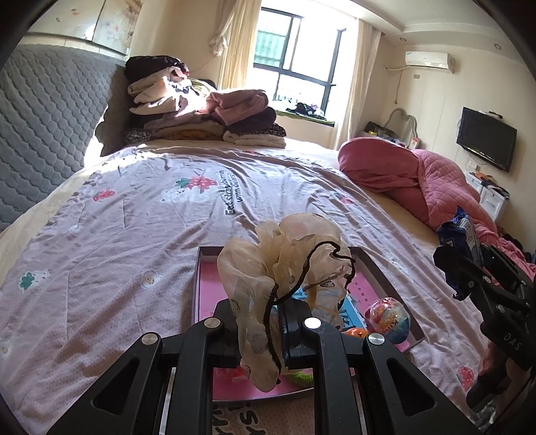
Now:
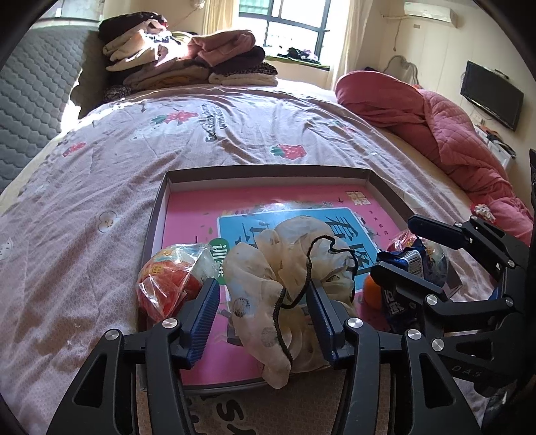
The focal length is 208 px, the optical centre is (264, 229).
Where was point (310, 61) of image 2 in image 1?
[316, 117]
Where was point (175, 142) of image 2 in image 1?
[199, 211]
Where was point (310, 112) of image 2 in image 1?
[314, 183]
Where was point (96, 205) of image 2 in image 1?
[136, 262]
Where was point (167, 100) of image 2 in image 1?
[187, 158]
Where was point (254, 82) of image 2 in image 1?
[264, 143]
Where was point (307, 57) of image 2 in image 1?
[313, 112]
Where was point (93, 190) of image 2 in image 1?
[132, 247]
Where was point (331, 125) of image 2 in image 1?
[331, 198]
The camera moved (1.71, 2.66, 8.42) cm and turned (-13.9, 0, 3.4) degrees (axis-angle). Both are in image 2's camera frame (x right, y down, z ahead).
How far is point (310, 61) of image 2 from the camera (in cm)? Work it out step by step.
In image 1: (316, 117)
Lens distortion: too large to triangulate
Estimated depth ≈ 209.4 cm
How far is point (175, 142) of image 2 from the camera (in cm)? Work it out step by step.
In image 1: (199, 211)
Lens distortion: too large to triangulate
Estimated depth ≈ 32.6 cm
